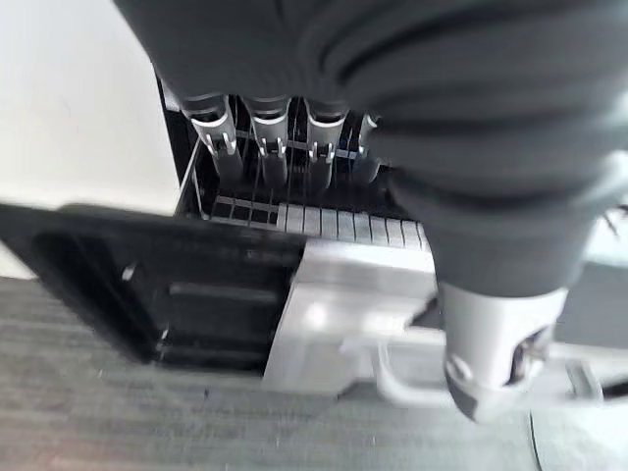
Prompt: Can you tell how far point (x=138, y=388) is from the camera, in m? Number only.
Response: 0.621

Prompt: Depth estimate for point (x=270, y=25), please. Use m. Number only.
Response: 0.061

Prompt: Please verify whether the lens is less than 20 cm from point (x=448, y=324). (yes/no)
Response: yes

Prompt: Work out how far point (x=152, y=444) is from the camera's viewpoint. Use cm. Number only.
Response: 57.3

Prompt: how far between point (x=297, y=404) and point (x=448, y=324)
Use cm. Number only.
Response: 65.6

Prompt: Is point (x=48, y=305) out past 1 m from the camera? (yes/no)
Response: no

